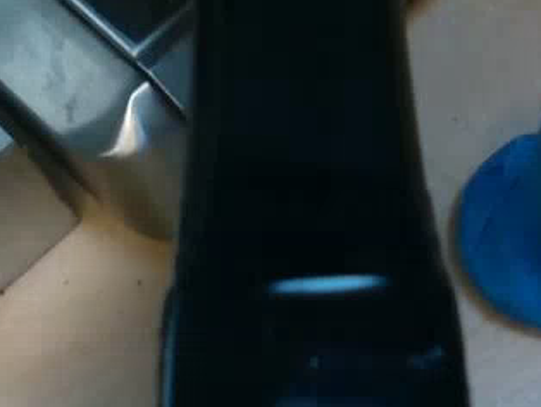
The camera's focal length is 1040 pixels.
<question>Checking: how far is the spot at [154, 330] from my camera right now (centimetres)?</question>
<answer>Approximately 27 centimetres.</answer>
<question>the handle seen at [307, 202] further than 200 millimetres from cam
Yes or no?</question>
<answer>No.</answer>
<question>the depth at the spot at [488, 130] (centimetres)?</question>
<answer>Approximately 28 centimetres.</answer>
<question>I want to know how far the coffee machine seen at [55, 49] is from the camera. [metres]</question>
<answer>Approximately 0.24 metres.</answer>
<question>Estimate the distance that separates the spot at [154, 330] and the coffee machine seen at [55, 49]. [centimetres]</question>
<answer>Approximately 8 centimetres.</answer>
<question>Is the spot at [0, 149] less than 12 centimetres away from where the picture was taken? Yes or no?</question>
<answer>No.</answer>
